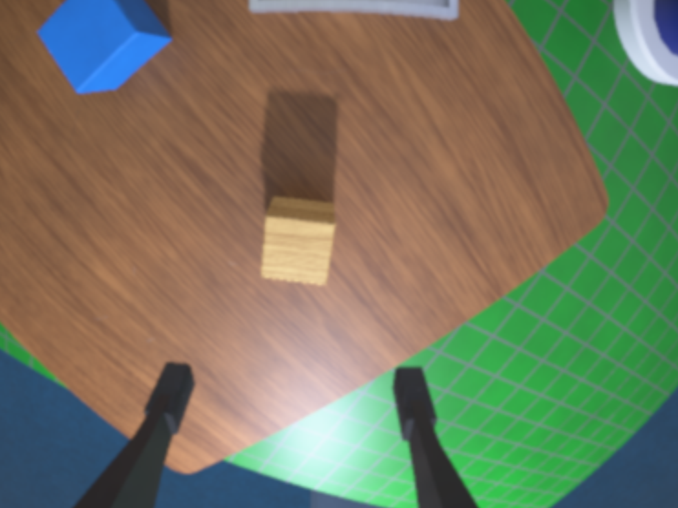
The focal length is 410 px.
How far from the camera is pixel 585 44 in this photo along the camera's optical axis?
0.655 ft

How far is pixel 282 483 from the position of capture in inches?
59.63

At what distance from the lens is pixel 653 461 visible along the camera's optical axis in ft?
5.54

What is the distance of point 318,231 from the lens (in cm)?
20.8

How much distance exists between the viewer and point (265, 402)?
304 mm

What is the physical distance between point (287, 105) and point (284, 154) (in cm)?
2.9

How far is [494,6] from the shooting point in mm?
193

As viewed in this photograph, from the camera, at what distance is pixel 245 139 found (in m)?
0.22

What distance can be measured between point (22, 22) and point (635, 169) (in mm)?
427

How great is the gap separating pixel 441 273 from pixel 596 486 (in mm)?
2394

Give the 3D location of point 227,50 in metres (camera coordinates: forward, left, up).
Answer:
(0.200, 0.060, 0.113)

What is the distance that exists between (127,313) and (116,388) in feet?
0.28

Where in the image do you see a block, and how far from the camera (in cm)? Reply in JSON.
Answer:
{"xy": [103, 33], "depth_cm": 15.2}

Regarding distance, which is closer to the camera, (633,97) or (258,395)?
(633,97)

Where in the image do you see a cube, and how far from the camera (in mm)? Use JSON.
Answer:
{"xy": [298, 240], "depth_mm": 210}

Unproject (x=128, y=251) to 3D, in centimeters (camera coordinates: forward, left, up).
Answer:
(24.8, 14.0, 0.2)

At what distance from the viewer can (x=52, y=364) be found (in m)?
0.29
